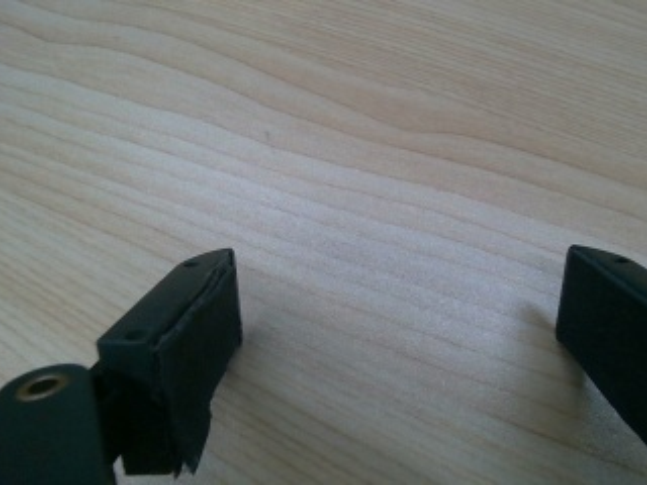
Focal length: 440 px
- the spot at pixel (322, 199) range from camera: 124 millimetres
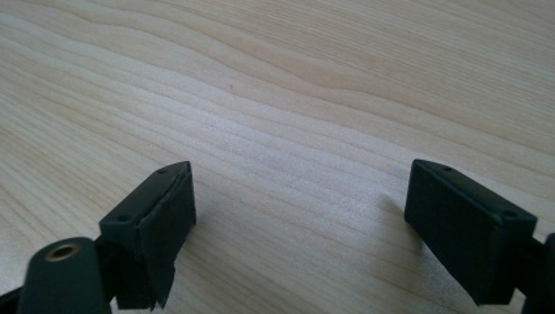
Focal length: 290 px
- the spot at pixel (553, 204) range from camera: 108 millimetres
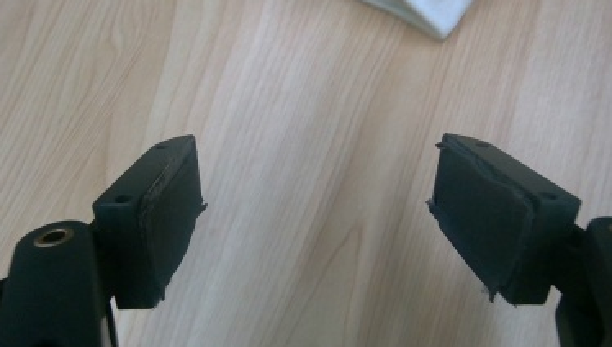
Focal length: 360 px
- the spot at pixel (388, 136) range from camera: 144 millimetres
